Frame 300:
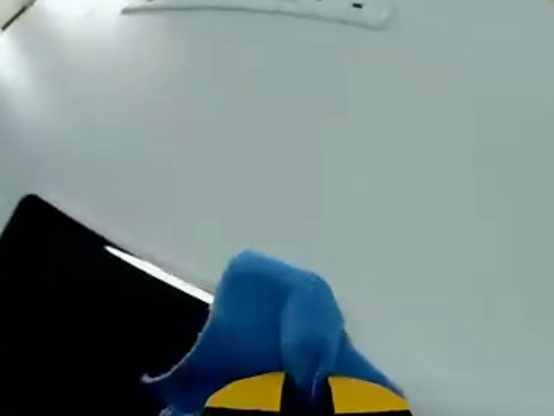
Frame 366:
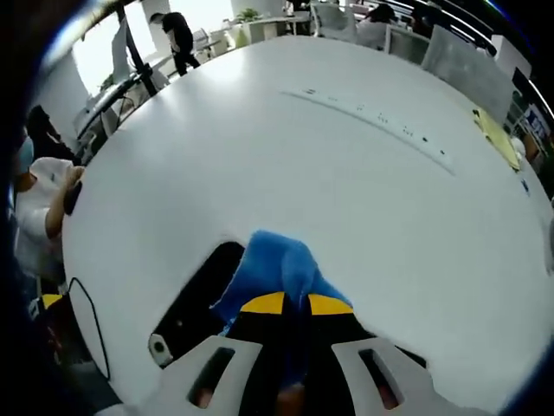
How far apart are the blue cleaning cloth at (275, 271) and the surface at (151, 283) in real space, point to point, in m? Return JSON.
{"result_m": 0.141}
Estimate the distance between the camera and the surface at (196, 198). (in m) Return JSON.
{"result_m": 0.181}
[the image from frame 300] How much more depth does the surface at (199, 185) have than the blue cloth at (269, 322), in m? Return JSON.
{"result_m": 0.061}
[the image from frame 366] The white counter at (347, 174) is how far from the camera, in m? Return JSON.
{"result_m": 0.181}
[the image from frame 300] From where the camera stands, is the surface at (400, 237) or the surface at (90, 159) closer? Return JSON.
{"result": "surface at (400, 237)"}
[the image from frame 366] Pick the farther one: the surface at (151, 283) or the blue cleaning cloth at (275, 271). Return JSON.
{"result": "surface at (151, 283)"}
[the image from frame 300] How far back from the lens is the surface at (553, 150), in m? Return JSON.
{"result_m": 0.164}
